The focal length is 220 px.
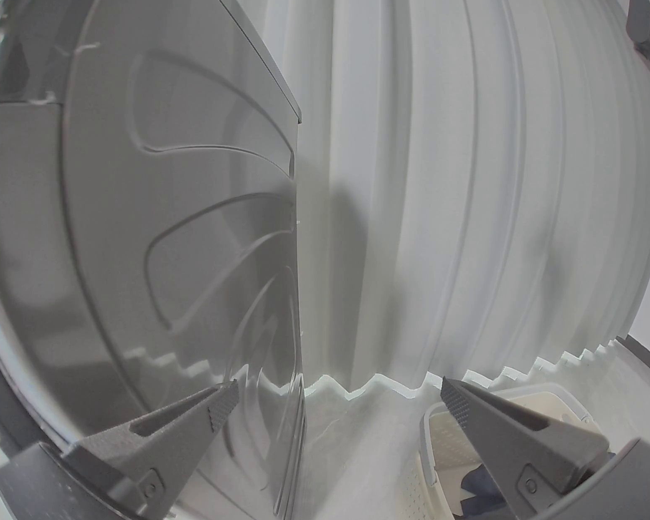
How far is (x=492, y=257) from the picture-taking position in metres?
0.540

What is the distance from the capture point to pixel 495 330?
0.652m

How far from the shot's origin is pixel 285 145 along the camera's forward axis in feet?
0.904

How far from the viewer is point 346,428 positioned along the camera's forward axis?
0.572 m

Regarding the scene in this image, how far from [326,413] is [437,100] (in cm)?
100.5

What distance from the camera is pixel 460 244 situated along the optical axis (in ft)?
1.704

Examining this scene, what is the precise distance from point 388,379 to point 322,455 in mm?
387

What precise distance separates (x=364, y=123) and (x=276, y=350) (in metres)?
0.513

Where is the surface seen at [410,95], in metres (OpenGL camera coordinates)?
(0.226, 0.453, -0.487)

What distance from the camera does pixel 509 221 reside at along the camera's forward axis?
48.7 cm

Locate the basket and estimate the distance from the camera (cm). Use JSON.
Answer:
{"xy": [519, 392], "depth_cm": 29.9}

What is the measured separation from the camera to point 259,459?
6.79 inches

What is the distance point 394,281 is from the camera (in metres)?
0.649

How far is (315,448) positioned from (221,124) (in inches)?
29.53

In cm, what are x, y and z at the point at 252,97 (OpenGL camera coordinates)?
(-6.4, 14.3, -16.0)

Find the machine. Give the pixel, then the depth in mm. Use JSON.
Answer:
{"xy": [184, 204], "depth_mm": 99}

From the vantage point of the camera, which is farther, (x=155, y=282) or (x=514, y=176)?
(x=514, y=176)

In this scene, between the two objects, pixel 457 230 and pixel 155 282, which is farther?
pixel 457 230
